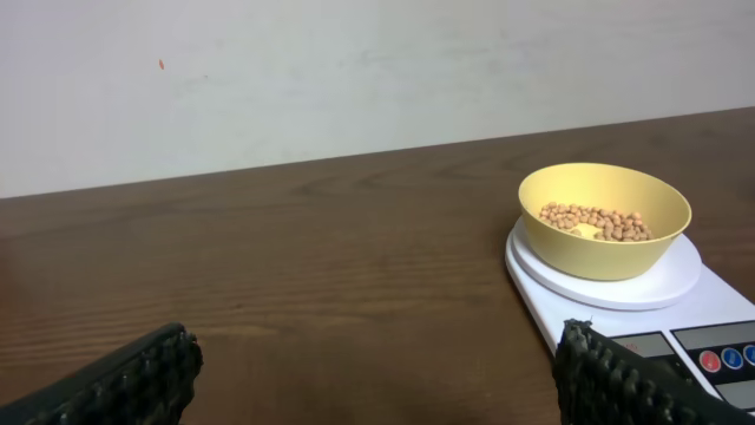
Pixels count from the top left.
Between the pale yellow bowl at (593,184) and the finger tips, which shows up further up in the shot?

the pale yellow bowl at (593,184)

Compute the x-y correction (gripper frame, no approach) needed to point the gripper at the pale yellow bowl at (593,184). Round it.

right by 19 centimetres, then down by 5 centimetres

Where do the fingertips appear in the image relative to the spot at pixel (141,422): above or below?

above

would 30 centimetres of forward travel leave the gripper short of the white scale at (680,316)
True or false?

false

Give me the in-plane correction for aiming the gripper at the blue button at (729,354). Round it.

right by 21 centimetres, then down by 11 centimetres

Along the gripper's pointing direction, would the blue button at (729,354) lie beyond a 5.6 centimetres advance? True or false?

true

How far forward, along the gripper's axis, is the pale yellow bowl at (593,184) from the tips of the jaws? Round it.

24 centimetres

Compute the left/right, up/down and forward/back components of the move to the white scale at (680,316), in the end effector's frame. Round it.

right by 20 centimetres, then down by 10 centimetres, then forward by 13 centimetres

